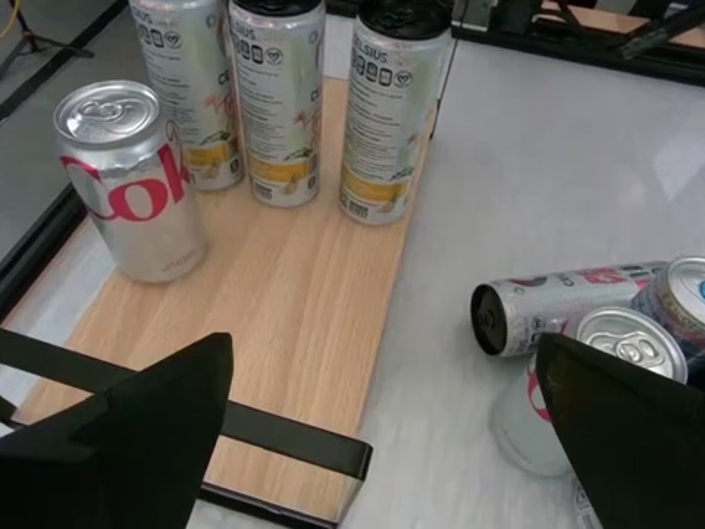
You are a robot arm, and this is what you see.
Lengthwise, the canned beverage at <119, 146> comes in at around 127 mm.
The breadth of the canned beverage at <119, 146> is about 61 mm.
The depth at the canned beverage at <119, 146> is 245 mm.
